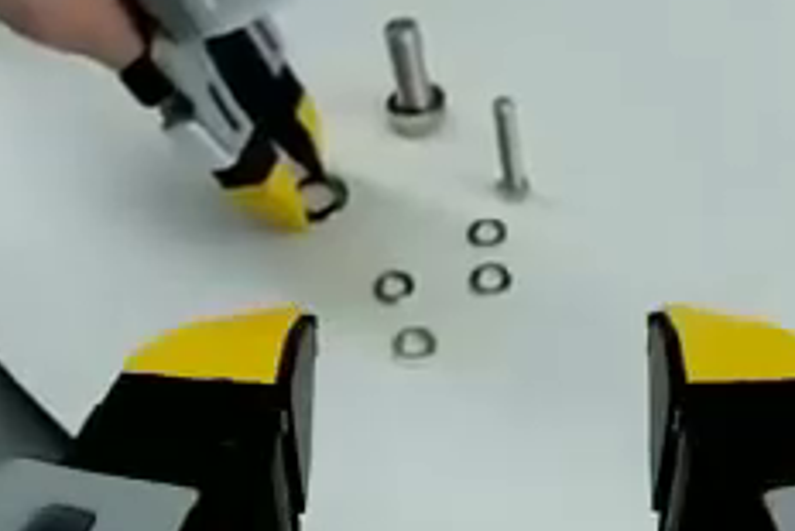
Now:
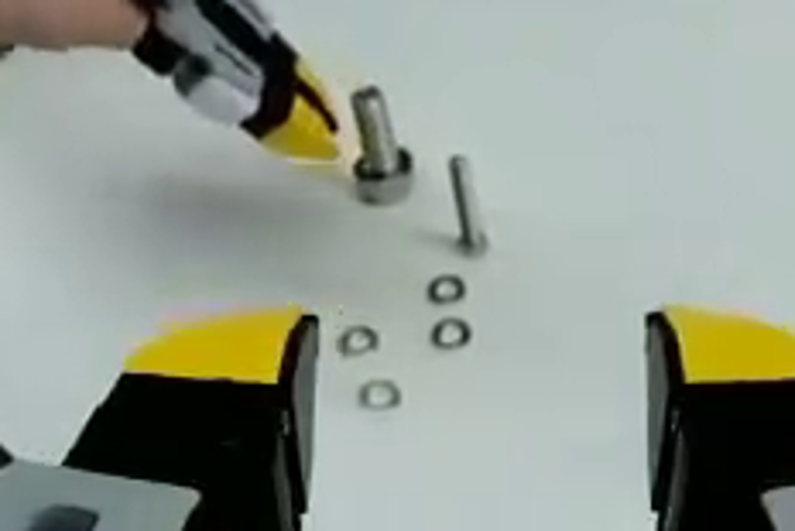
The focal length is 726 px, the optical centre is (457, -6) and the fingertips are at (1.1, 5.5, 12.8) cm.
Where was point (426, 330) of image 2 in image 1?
[464, 275]
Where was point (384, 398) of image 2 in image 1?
[418, 346]
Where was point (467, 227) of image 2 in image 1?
[509, 170]
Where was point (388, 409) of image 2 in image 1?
[422, 358]
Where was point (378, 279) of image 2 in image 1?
[415, 220]
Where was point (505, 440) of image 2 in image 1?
[538, 394]
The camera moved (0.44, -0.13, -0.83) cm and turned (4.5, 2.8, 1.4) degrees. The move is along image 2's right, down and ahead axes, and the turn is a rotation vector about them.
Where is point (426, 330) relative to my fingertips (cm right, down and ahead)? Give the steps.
Same point in image 1: (464, 275)
Lens distortion: too large to triangulate
Estimated depth ≈ 31.8 cm
Right of the camera ≈ -1.5 cm
Down from the camera ≈ 16.0 cm
From the fingertips = (right, down, depth) - fingertips = (-1.5, 16.0, 31.8) - (1.1, 5.5, 12.8) = (-2.6, 10.5, 19.0) cm
Would the fingertips close on that exact spot? no
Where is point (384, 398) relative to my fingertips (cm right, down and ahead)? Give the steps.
Same point in image 1: (418, 346)
Lens distortion: too large to triangulate
Estimated depth ≈ 28.5 cm
Right of the camera ≈ -3.2 cm
Down from the camera ≈ 18.0 cm
From the fingertips = (right, down, depth) - fingertips = (-3.2, 18.0, 28.5) - (1.1, 5.5, 12.8) = (-4.3, 12.5, 15.7) cm
Would the fingertips close on that exact spot? no
